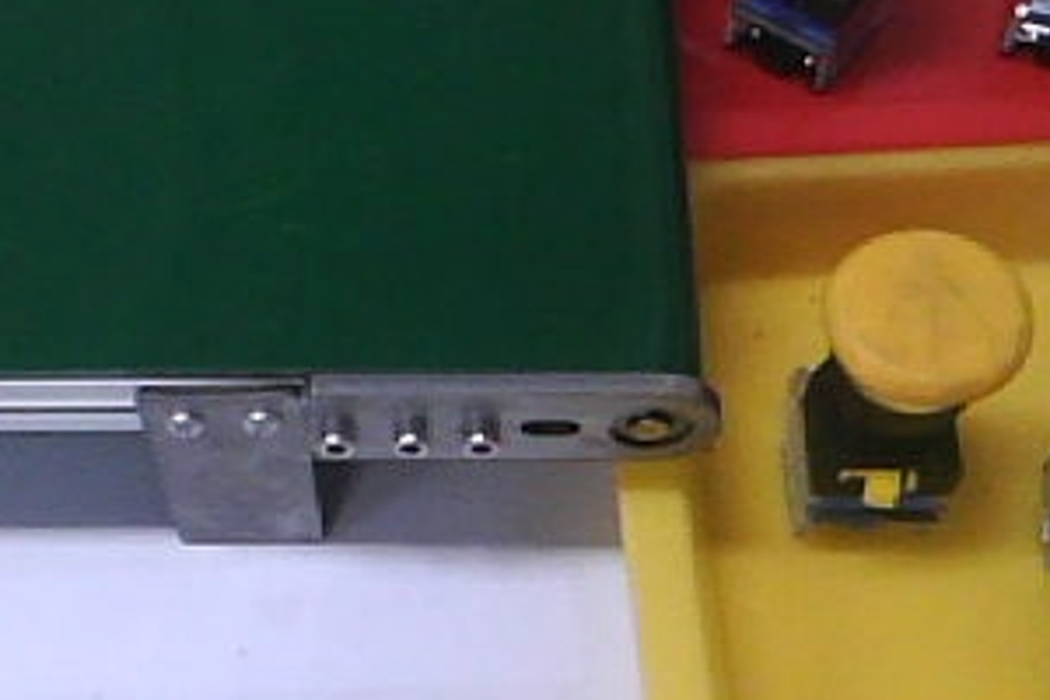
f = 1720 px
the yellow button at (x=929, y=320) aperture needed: 36 millimetres
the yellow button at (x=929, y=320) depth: 325 millimetres
